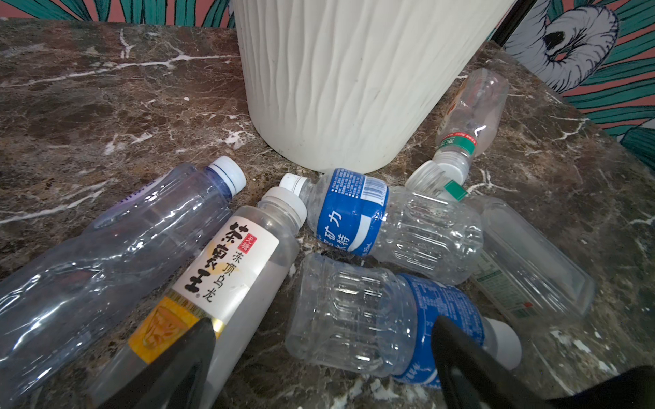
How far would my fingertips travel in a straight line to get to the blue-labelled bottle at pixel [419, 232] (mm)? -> 106 mm
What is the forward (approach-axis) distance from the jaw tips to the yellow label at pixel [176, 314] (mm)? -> 22 mm
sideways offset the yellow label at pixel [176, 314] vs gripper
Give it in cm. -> Left 7.5 cm
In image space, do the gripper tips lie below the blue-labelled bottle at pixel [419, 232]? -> Yes
